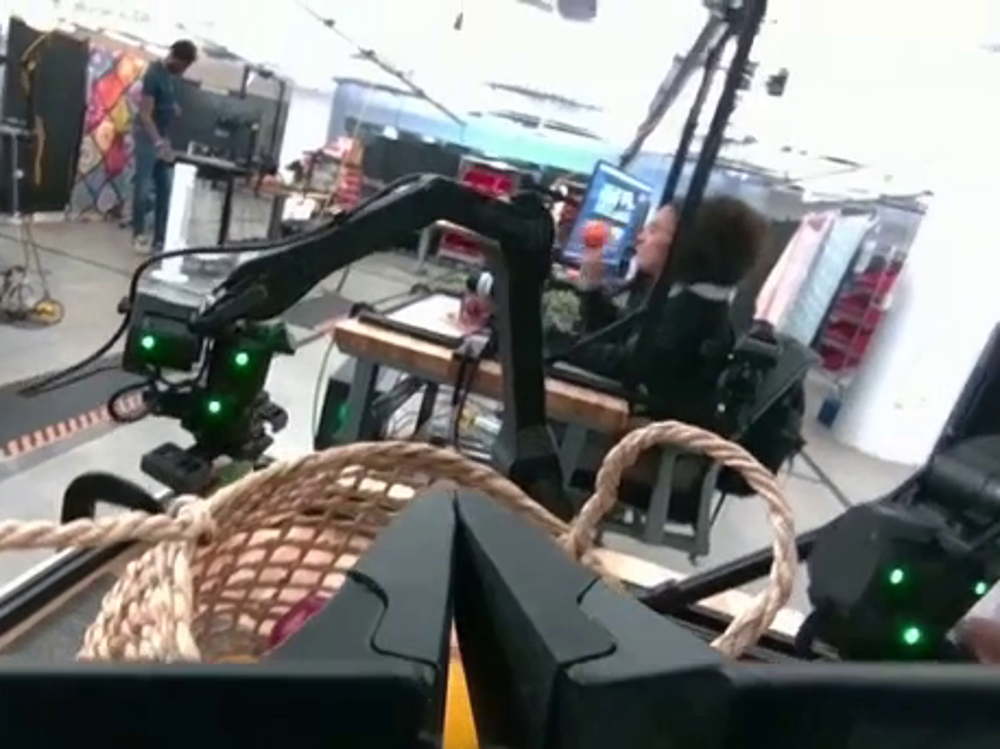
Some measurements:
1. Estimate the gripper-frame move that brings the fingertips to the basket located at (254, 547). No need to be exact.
Left by 114 mm, down by 217 mm and forward by 343 mm.
